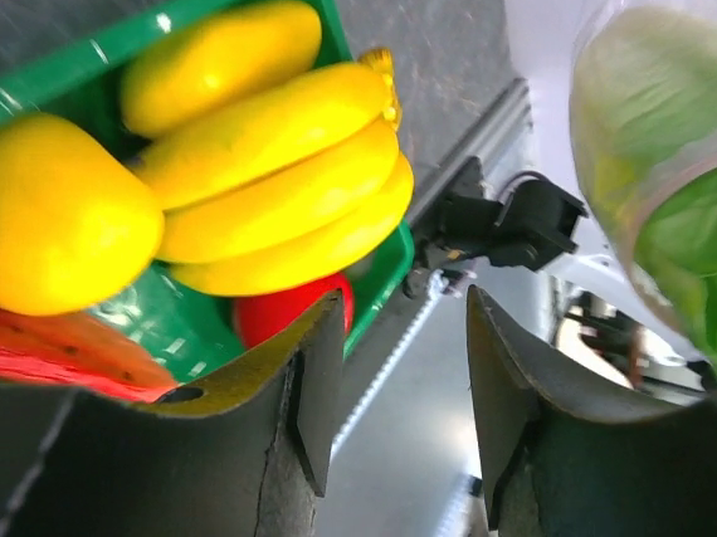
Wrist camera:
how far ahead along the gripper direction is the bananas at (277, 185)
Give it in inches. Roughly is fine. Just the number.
4
